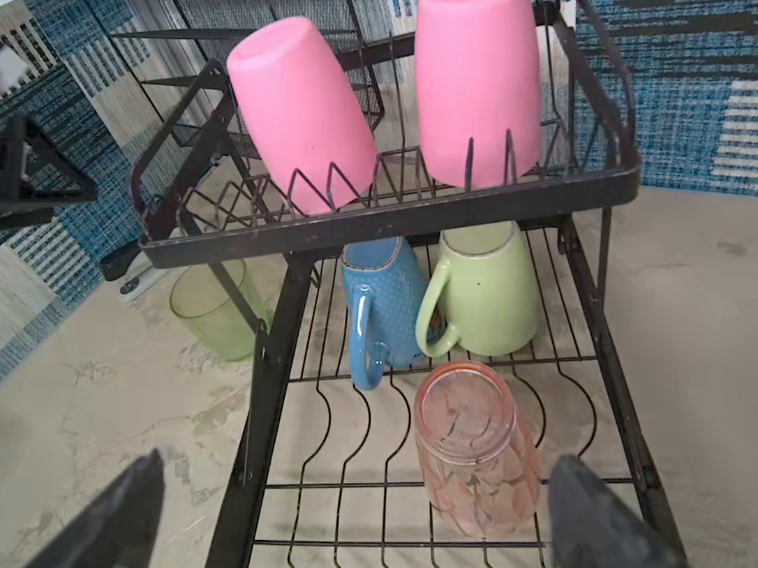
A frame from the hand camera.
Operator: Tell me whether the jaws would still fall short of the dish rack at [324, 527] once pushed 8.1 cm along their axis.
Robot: Yes.
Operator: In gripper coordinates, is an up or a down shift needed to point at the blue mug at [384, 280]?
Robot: Down.
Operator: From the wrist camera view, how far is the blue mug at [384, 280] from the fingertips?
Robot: 28.8 cm.
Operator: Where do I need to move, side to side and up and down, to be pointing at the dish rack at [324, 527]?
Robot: Left: 2.7 cm, down: 27.5 cm.
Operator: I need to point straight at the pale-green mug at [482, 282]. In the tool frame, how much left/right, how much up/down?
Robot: Right: 9.6 cm, down: 11.5 cm.
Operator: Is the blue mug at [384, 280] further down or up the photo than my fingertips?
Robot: Up.
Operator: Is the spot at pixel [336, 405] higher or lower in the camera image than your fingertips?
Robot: Higher.
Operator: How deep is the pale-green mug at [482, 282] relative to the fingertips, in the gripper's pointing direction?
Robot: 24.7 cm.
